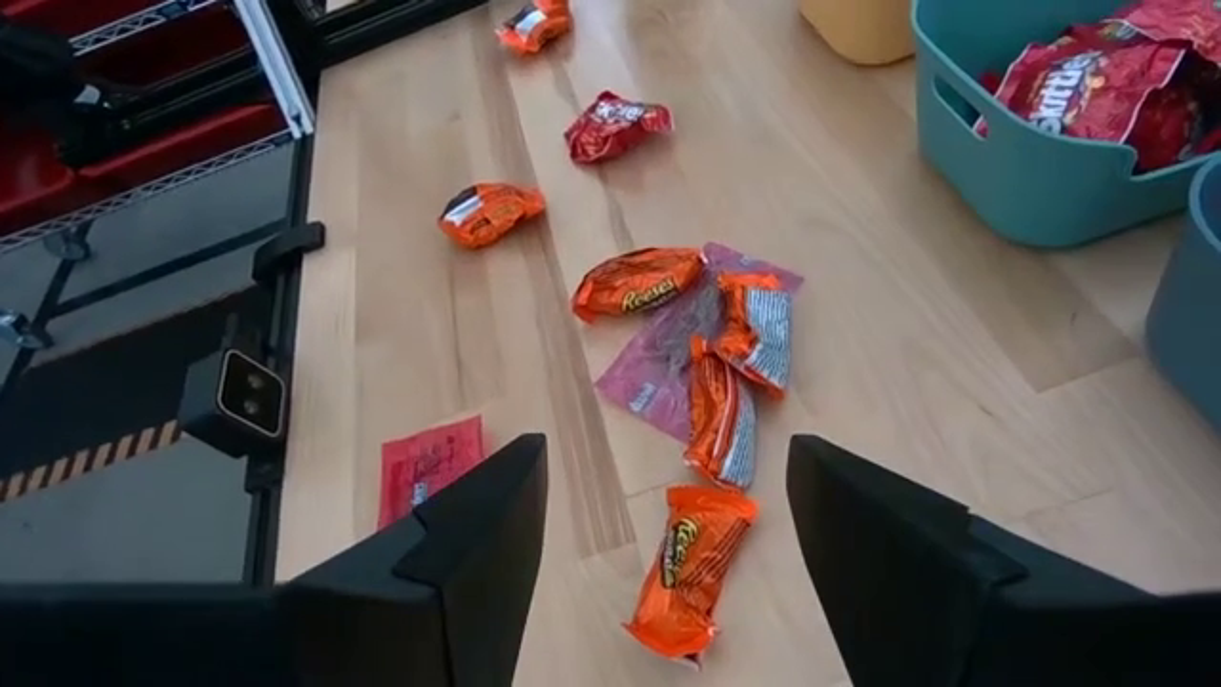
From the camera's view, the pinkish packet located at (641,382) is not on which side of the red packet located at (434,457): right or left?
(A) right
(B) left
B
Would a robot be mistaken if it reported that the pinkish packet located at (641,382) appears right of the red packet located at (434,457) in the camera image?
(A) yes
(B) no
B
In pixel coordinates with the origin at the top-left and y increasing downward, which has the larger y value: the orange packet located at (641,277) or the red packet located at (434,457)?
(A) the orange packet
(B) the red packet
B
